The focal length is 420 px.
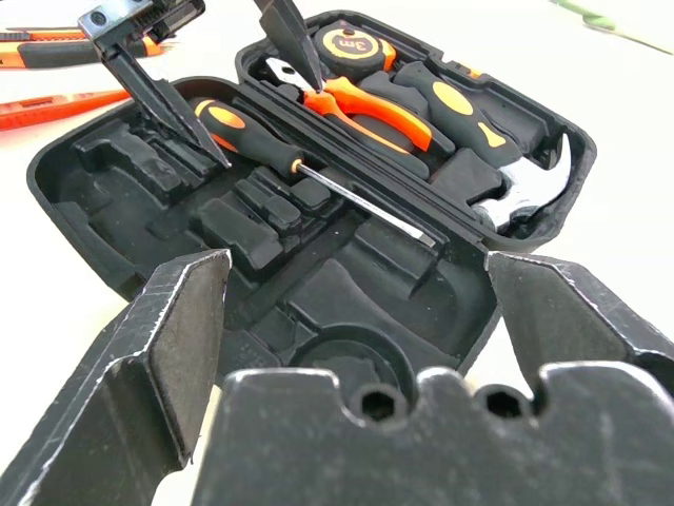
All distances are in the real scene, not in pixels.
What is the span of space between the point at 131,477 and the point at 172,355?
18mm

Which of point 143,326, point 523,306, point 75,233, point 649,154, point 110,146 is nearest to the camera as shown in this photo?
point 143,326

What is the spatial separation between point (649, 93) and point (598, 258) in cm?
18.9

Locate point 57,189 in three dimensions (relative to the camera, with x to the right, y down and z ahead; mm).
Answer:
(-153, -35, 230)

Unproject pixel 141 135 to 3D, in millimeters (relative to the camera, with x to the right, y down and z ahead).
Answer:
(-118, -72, 256)

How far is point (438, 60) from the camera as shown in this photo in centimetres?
32.6

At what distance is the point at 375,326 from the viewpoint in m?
0.19

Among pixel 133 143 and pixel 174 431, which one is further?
pixel 133 143

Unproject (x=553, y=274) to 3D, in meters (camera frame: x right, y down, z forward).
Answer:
(0.040, 0.004, 0.075)

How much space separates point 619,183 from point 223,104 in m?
0.27

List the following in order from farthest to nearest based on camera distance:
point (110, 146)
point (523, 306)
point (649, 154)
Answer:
point (649, 154)
point (110, 146)
point (523, 306)

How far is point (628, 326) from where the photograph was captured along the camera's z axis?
0.06m

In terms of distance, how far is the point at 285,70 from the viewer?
30.2 cm

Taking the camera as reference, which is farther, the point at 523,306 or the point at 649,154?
the point at 649,154

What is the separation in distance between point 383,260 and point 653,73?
12.17 inches

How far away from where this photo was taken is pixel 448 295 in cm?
22.7

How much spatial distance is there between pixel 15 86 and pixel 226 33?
16.3 cm

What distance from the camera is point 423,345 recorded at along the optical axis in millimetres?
191

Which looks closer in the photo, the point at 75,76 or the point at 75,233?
the point at 75,233

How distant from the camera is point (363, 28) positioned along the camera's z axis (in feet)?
1.15

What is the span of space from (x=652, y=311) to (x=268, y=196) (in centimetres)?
22.1

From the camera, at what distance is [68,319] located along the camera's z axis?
204 millimetres

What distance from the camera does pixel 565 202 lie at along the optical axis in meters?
0.25
